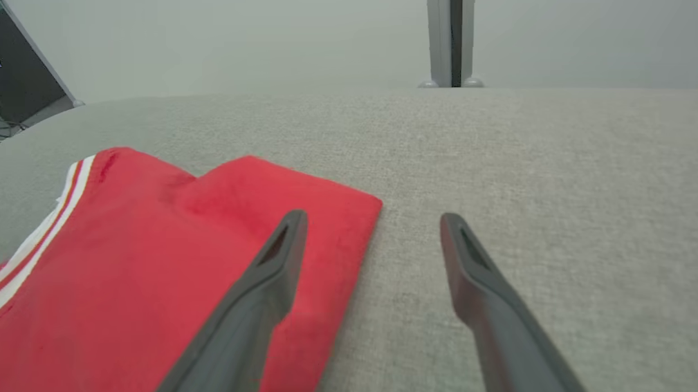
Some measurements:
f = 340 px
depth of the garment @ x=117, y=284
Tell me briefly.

Along the camera's viewing axis, the garment @ x=117, y=284 is 142 millimetres out.

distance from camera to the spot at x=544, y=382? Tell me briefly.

Along the camera's viewing axis, the spot at x=544, y=382 is 57 millimetres out.

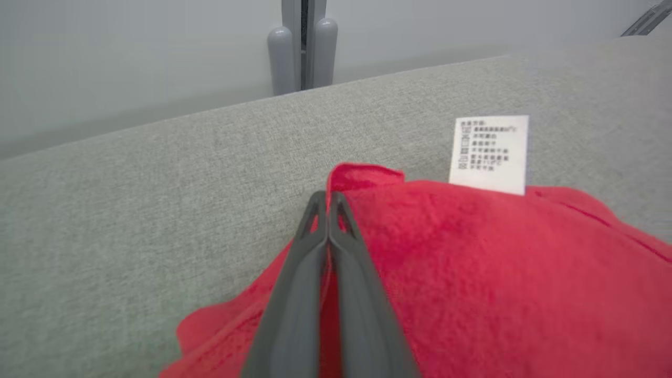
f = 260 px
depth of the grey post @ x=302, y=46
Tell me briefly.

Along the camera's viewing axis, the grey post @ x=302, y=46 is 407 millimetres out.

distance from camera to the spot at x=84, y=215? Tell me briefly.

Along the camera's viewing axis, the spot at x=84, y=215 is 126 millimetres out.

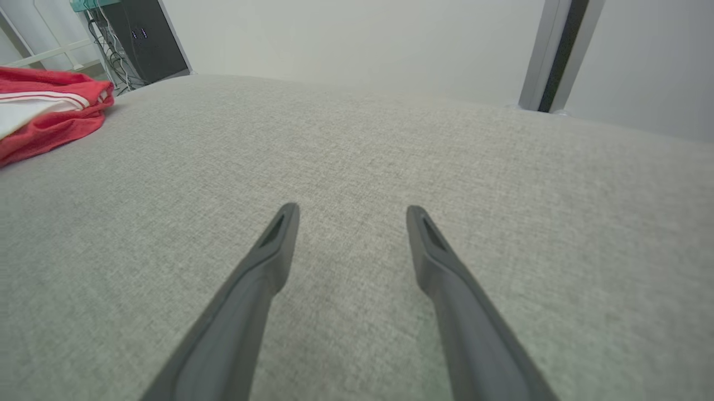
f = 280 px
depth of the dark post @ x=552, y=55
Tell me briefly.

Along the camera's viewing axis, the dark post @ x=552, y=55 is 415 millimetres out.

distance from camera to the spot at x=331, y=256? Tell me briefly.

Along the camera's viewing axis, the spot at x=331, y=256 is 131 millimetres out.

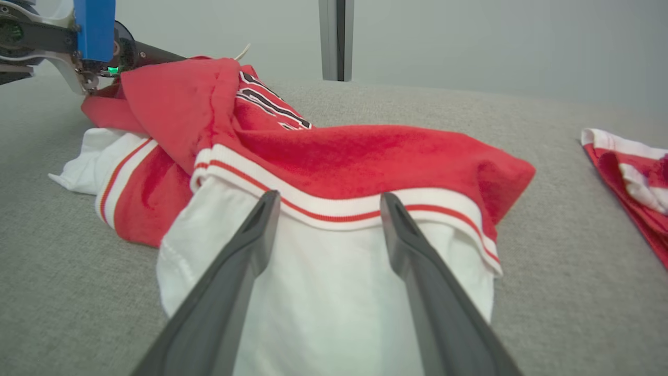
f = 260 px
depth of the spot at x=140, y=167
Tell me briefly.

Along the camera's viewing axis, the spot at x=140, y=167 is 148 millimetres out.

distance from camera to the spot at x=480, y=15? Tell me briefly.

Along the camera's viewing axis, the spot at x=480, y=15 is 481 millimetres out.

